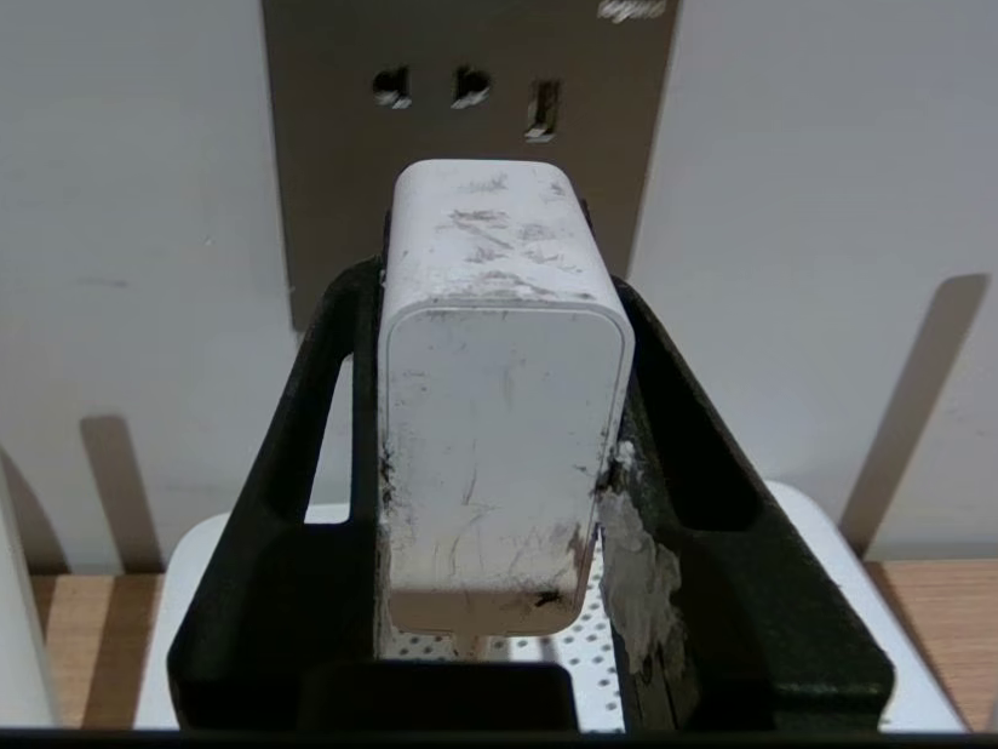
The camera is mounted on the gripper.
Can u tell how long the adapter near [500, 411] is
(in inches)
About 2.7 inches, I think.

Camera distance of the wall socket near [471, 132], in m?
Estimated at 0.185 metres.

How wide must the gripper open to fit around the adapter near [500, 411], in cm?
About 3.0 centimetres, judging by the image.

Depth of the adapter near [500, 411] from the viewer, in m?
Close to 0.095 metres.

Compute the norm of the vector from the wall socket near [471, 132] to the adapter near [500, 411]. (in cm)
I get 10.5 centimetres.

